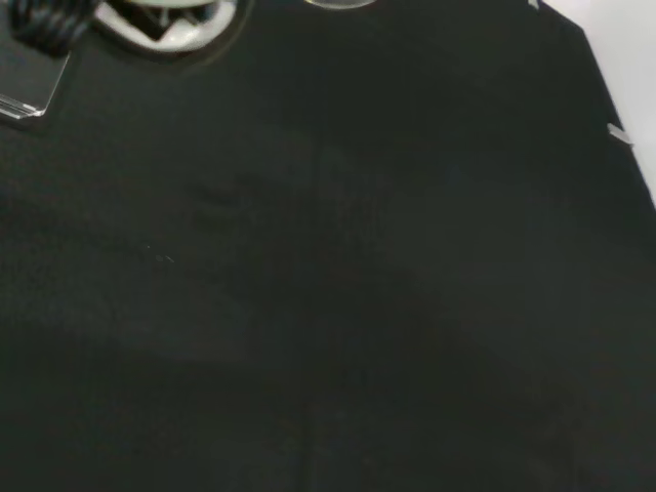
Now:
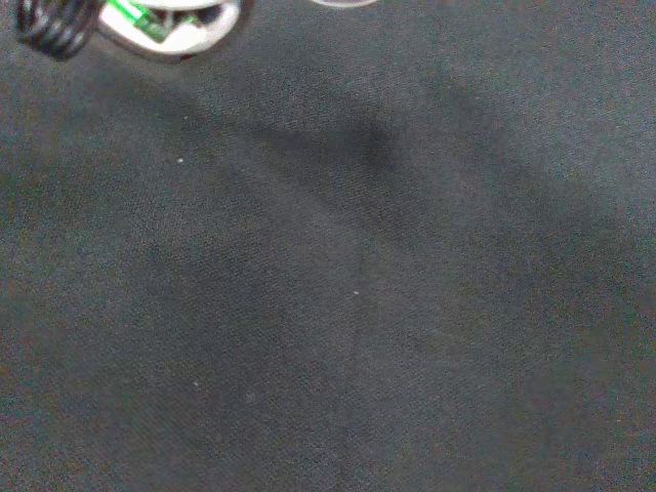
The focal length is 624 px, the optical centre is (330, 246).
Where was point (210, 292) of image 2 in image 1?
[271, 257]
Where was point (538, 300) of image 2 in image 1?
[376, 273]
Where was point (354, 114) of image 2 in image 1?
[312, 201]
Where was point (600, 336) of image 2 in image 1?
[396, 288]
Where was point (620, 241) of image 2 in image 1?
[404, 257]
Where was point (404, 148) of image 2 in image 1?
[330, 215]
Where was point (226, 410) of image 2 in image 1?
[281, 293]
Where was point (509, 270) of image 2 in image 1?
[366, 262]
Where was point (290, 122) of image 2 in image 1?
[290, 201]
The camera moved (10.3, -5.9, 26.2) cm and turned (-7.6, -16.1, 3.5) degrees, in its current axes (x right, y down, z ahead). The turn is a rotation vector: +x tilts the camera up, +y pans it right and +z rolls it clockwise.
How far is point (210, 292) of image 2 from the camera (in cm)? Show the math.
Same point in image 1: (271, 257)
Lens distortion: small
With the camera's turn undone = (271, 257) rotated by (7.6, 16.1, -3.5) degrees = (446, 171)
Parallax in x = 446 - 210 = 236 px
Pixels from centre = 446 - 330 = 116 px
Depth = (focal length * move right - pixels from centre * move ahead) / parallax = (624 * 10.3 - 116 * 26.2) / 236 = (6427.2 - 3039.2) / 236 = 3388 / 236 = 14.4 cm
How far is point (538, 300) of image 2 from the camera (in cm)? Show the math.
Same point in image 1: (376, 273)
Lens distortion: small
With the camera's turn undone = (376, 273) rotated by (7.6, 16.1, -3.5) degrees = (561, 180)
Parallax in y = 180 - 300 = -120 px
Pixels from centre = 180 - 246 = -66 px
Depth = (focal length * move down - pixels from centre * move ahead) / parallax = (624 * (-5.9) - (-66) * 26.2) / (-120) = (-3681.6 - (-1729.2)) / (-120) = -1952.4 / (-120) = 16.3 cm
